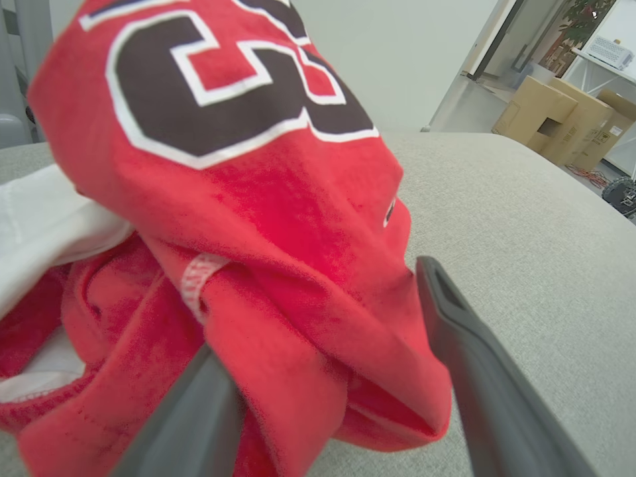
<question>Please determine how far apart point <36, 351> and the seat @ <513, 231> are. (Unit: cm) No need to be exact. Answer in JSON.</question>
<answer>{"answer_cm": 47}</answer>
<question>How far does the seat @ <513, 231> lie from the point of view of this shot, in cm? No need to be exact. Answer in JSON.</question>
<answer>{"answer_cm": 41}</answer>
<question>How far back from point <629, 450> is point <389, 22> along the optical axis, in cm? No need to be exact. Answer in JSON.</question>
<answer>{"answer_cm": 47}</answer>
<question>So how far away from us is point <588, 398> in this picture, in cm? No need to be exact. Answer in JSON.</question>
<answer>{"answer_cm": 25}</answer>
